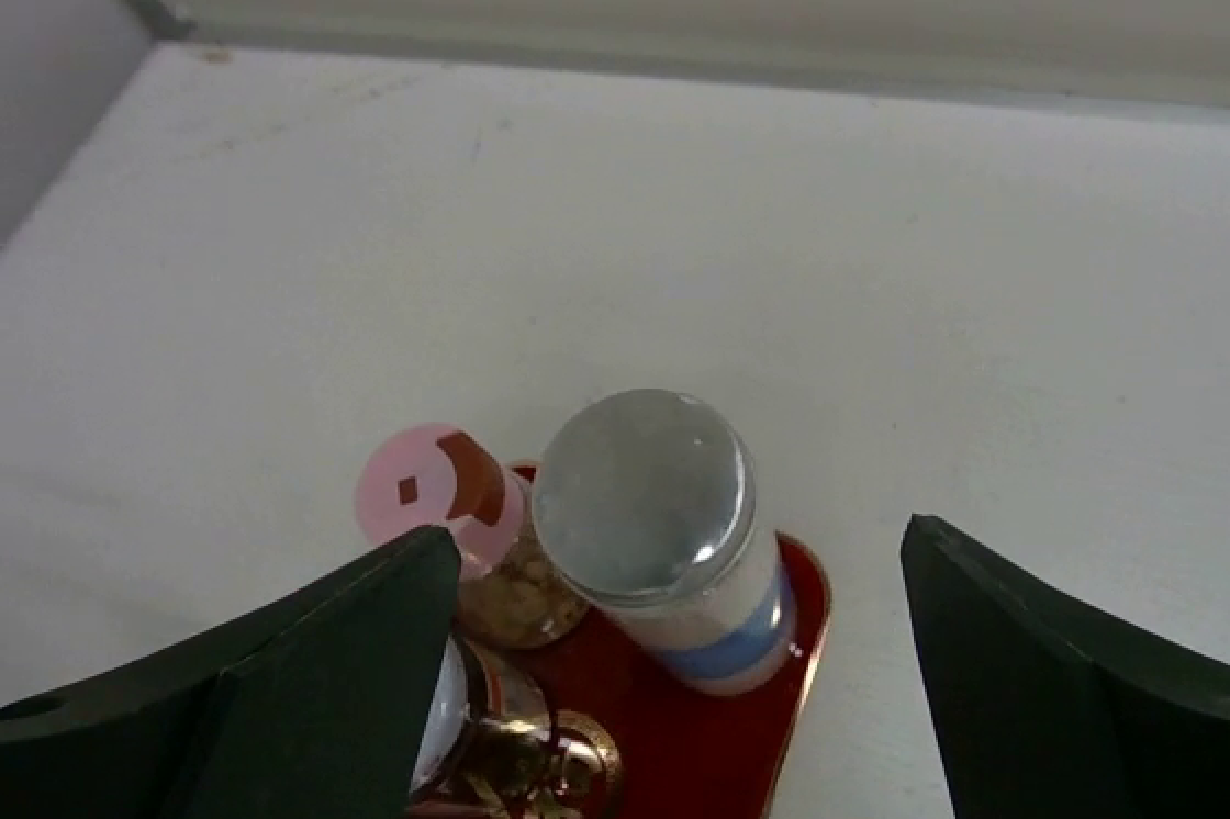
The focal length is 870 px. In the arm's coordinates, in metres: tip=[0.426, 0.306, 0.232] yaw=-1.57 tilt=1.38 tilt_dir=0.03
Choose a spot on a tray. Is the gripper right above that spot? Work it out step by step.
Tray: at (675, 806)
Where the gripper would land: (788, 740)
Gap right in the picture: about -0.044 m
Gap up in the picture: about -0.022 m
Picture right, in the arm's axes = (cos(yaw), sin(yaw)) = (cos(-1.57), sin(-1.57)) = (0.001, -1.000)
Picture up, in the arm's axes = (-sin(yaw), cos(yaw)) = (1.000, 0.001)
Move = gap right * picture right + gap up * picture up = -0.044 * (0.001, -1.000) + (-0.022) * (1.000, 0.001) = (-0.022, 0.044) m
Target = tip + move = (0.426, 0.306) + (-0.022, 0.044) = (0.404, 0.350) m
Distance to move = sqrt((-0.022)^2 + 0.044^2) = 0.049 m
Lined up (within 0.02 m)? 0.049 >= 0.02, so no
